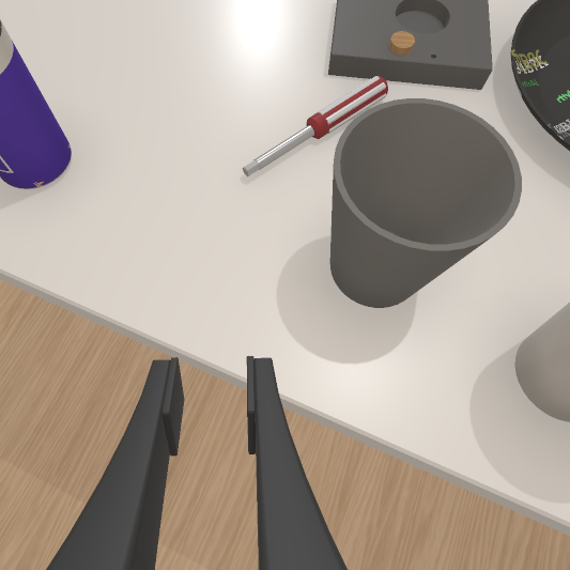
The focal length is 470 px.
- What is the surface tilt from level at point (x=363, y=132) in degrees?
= 83
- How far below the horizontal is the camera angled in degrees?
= 67
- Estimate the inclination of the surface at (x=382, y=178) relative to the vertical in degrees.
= 7
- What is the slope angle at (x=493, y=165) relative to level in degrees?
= 83
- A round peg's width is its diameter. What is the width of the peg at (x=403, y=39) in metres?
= 0.018
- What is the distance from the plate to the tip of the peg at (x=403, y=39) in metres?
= 0.006
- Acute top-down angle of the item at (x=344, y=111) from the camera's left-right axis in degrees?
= 39
